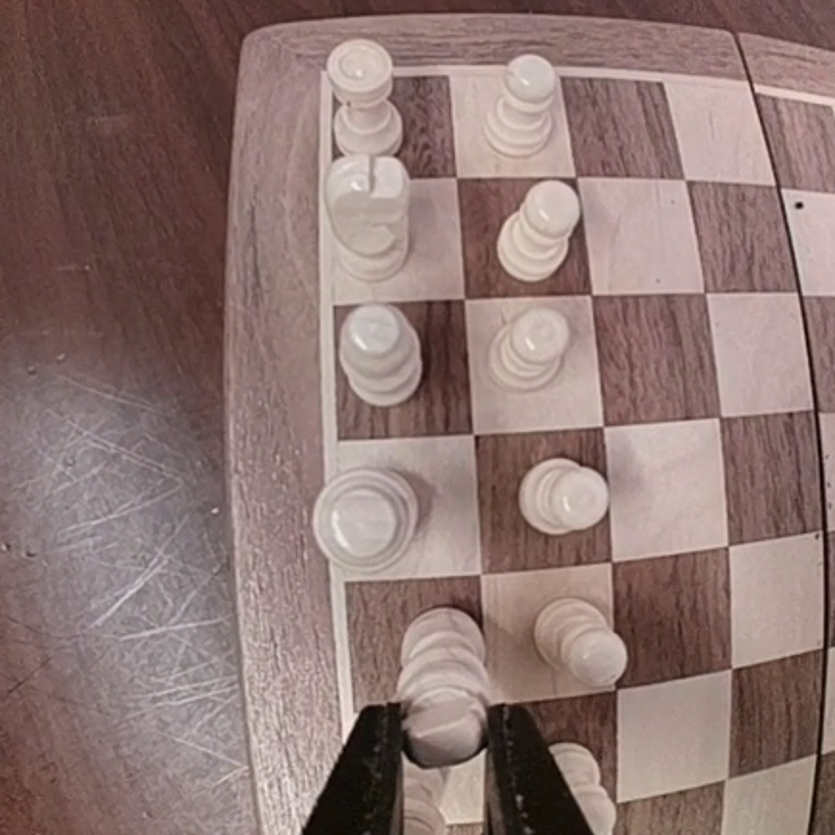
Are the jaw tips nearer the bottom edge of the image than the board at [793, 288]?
yes
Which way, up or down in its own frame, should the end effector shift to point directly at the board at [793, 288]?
up
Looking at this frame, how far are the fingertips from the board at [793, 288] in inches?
approx 5 inches
